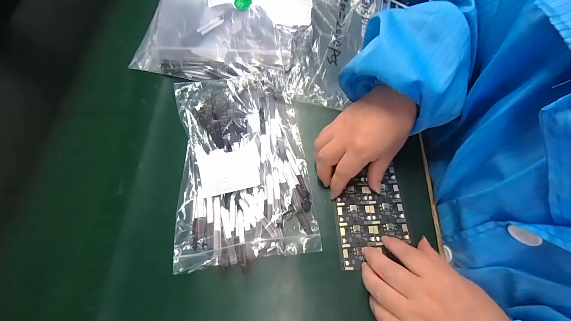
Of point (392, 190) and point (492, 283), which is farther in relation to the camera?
point (392, 190)

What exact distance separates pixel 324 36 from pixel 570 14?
0.295 m

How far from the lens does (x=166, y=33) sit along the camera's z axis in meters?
0.367

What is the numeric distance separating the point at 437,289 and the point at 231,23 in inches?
15.20

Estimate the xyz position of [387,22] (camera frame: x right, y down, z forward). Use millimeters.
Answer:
(92, -125, 227)

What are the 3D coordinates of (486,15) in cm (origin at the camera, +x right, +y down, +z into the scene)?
(16.9, -12.2, 21.1)

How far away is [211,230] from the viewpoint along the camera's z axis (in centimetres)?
27.7

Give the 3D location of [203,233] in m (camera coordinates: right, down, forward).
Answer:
(-0.090, 0.080, 0.275)

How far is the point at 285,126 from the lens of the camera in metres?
0.321

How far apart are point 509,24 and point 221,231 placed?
31.6 centimetres

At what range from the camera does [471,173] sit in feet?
0.760

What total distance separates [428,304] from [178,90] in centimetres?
35.9

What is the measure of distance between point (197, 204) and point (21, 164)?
30.18 inches

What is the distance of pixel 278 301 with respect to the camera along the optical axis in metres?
0.255

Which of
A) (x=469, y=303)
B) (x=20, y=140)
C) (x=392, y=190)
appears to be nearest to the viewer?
(x=469, y=303)

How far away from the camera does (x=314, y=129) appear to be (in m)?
0.328

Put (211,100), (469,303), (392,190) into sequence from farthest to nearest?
(211,100)
(392,190)
(469,303)

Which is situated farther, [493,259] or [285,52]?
[285,52]

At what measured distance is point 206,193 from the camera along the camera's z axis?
297 mm

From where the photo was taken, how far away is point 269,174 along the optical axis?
0.979ft

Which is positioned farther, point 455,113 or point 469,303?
point 455,113

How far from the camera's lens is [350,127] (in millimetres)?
258

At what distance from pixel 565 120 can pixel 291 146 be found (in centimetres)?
23.1
